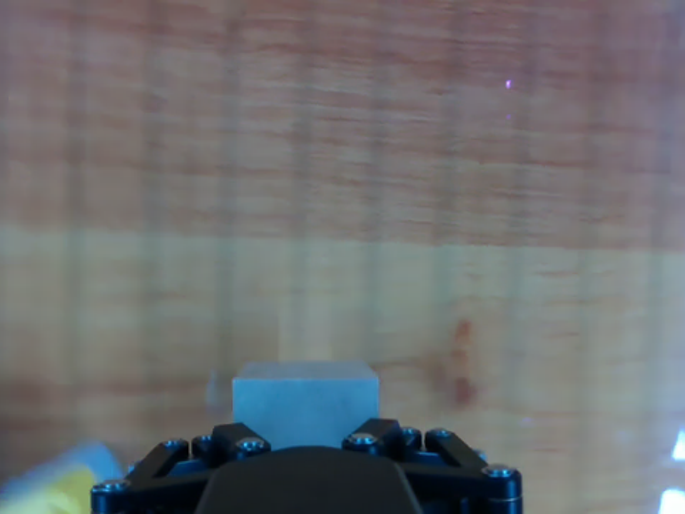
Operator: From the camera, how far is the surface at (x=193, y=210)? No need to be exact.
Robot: 35 centimeters
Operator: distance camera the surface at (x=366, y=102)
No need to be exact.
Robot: 35 centimeters
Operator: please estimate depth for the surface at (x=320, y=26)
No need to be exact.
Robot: 35 centimeters
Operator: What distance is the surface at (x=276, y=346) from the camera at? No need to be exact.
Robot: 35 centimeters
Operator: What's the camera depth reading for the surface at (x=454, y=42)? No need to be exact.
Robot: 36 centimeters
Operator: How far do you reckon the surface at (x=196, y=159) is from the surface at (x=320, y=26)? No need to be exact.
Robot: 10 centimeters
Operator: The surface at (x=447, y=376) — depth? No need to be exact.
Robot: 36 centimeters
